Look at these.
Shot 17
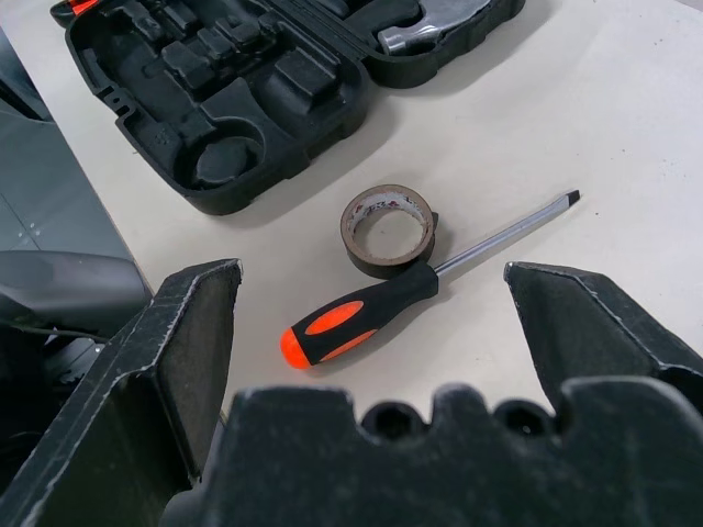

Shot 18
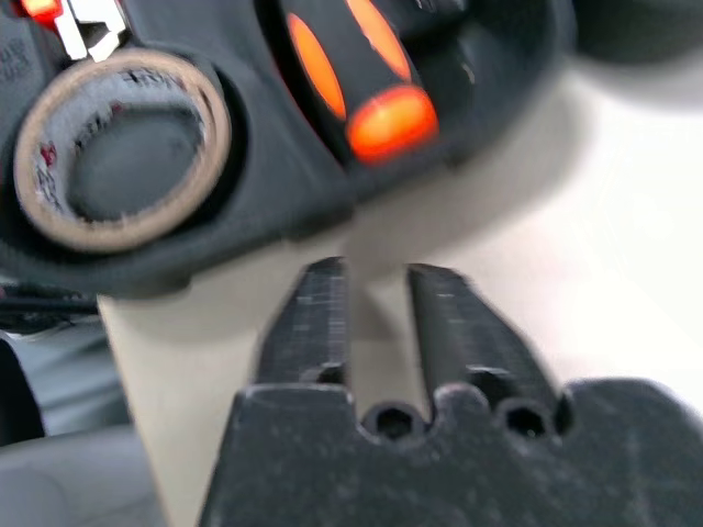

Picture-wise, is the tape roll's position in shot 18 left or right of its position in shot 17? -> Left
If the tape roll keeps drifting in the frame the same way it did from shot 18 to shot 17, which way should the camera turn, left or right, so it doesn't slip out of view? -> Right
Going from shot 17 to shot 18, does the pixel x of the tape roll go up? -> No
